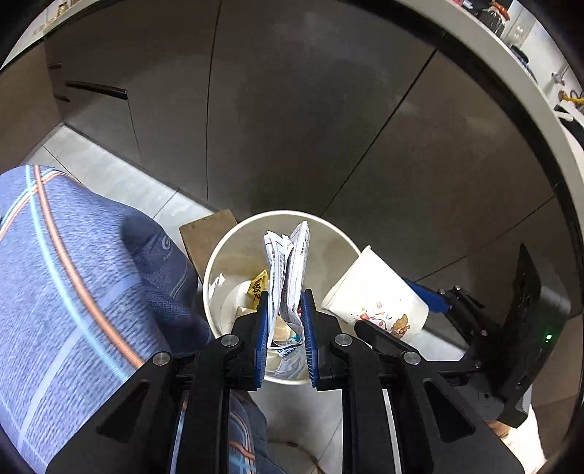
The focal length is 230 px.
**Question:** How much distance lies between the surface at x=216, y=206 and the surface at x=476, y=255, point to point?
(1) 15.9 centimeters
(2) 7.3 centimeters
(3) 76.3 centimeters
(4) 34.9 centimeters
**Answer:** 3

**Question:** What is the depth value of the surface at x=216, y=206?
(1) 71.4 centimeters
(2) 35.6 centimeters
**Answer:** 1

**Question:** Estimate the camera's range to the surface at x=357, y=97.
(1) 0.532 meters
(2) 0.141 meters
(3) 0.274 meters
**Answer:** 3

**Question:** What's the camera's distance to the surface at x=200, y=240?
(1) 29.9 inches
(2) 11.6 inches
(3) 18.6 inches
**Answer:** 3

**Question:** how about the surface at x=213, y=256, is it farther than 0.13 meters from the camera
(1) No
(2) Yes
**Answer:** 2

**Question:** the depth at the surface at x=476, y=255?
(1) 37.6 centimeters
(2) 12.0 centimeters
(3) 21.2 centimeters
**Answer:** 1

